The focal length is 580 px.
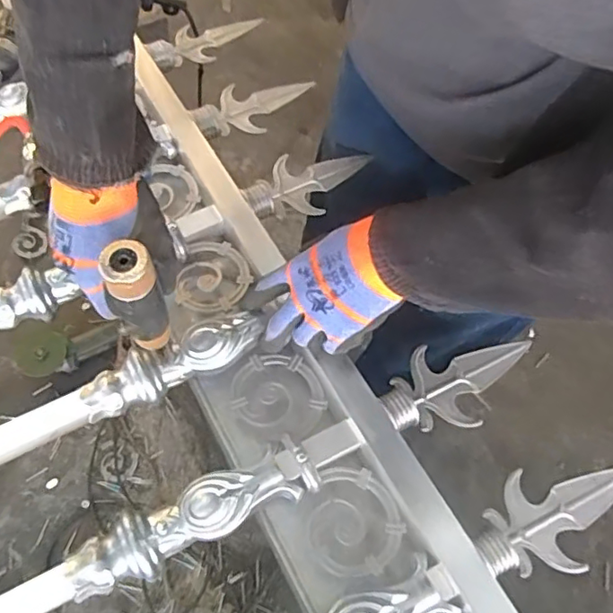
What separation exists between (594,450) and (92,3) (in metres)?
1.245

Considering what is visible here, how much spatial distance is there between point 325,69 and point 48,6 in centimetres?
159.2

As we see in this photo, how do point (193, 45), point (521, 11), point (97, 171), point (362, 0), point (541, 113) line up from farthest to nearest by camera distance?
1. point (193, 45)
2. point (362, 0)
3. point (541, 113)
4. point (97, 171)
5. point (521, 11)

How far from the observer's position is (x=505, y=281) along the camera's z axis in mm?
404

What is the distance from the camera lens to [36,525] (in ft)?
3.479

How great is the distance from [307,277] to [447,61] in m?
0.195

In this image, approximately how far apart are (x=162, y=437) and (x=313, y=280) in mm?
800

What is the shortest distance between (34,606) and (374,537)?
280mm

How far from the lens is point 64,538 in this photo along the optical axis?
1059 mm

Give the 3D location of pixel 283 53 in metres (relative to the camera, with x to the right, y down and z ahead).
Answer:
(-0.083, -0.756, 1.769)

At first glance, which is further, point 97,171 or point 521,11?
point 97,171

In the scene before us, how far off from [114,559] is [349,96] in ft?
1.681

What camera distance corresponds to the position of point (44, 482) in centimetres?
108.7

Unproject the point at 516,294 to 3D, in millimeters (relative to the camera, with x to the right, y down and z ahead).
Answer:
(132, -7, 405)

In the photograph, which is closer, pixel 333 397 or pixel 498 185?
pixel 498 185

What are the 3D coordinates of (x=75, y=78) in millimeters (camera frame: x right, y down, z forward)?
(-148, -145, 355)

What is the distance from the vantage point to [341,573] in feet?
1.564

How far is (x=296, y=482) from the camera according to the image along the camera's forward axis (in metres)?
0.509

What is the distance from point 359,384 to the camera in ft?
1.787

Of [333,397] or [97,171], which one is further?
[333,397]

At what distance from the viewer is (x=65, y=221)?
1.329 ft

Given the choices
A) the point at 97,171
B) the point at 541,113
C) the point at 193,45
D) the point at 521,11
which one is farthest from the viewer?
the point at 193,45

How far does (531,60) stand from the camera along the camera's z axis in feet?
1.405
